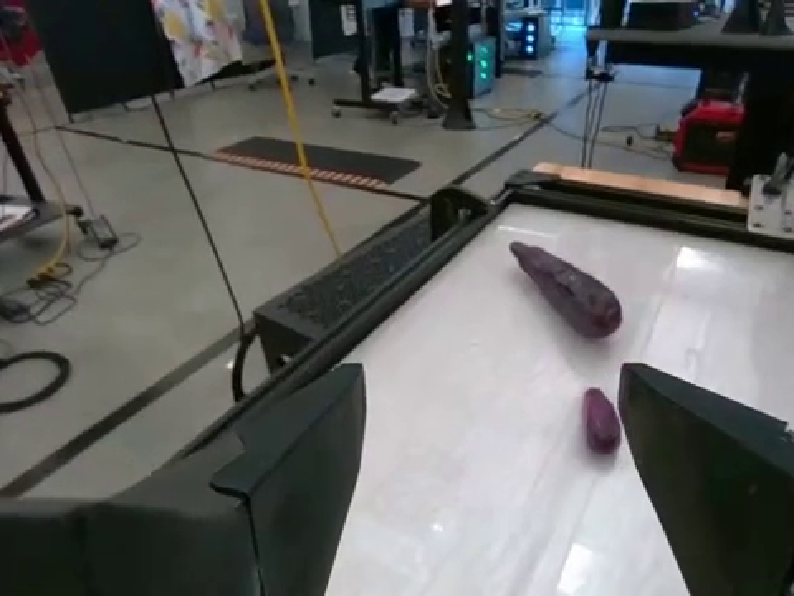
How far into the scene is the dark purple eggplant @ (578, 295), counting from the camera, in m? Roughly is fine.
I'd say 0.46m.
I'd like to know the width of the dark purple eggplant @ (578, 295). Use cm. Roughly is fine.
Something like 4cm.
